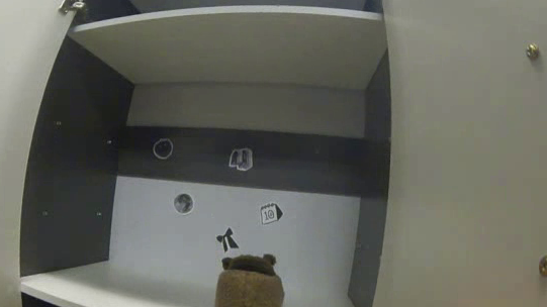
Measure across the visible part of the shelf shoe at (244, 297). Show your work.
Physical span: about 7.9 cm
Edge pixels: (215, 297), (284, 297)
Span in pixels = 284 - 215 = 69 px
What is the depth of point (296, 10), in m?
0.35
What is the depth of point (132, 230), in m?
0.63
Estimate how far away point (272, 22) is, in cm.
37.6
